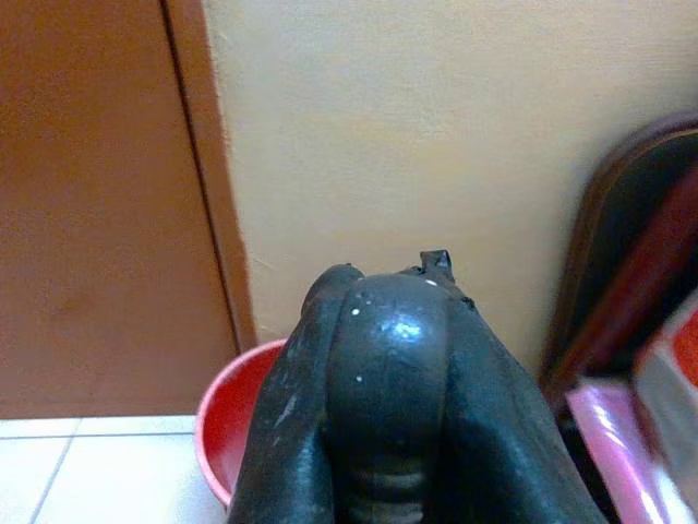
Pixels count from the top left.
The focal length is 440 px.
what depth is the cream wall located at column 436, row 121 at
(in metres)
0.46 metres
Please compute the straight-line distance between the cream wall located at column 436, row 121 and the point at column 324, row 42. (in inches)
6 inches
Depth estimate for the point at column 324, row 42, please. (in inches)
16 inches
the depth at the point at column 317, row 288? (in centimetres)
8 centimetres
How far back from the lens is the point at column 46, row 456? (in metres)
0.82 metres
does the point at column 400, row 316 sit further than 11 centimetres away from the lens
no
